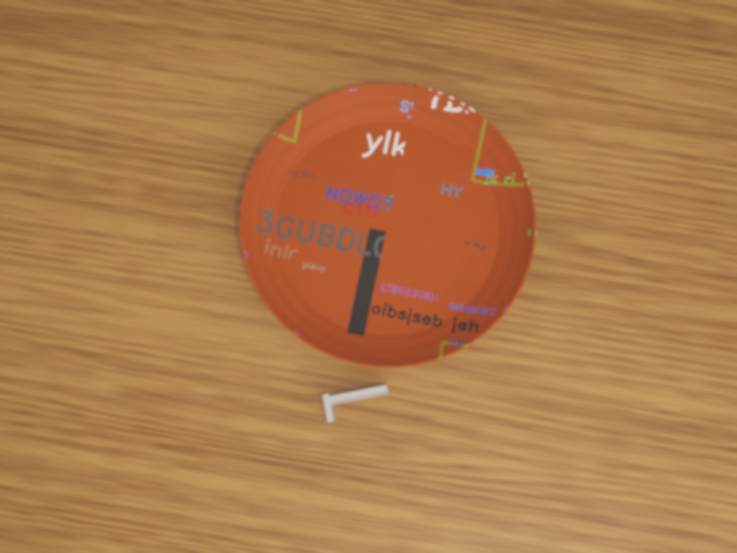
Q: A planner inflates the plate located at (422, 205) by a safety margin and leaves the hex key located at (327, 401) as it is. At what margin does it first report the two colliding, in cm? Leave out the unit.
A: 1.3
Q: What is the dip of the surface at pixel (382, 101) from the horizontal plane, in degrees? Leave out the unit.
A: 30
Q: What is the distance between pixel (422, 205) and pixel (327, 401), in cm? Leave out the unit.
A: 12.8
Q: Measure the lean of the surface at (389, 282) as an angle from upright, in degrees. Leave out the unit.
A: 90
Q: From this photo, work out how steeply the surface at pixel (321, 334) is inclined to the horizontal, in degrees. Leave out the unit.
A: 31
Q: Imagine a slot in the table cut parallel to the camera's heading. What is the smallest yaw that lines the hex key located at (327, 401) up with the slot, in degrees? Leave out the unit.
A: 76
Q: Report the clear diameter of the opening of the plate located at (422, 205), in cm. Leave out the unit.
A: 16.8
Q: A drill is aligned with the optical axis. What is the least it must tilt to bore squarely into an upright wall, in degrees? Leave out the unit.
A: 77
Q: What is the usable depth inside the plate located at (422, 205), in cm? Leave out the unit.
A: 1.2
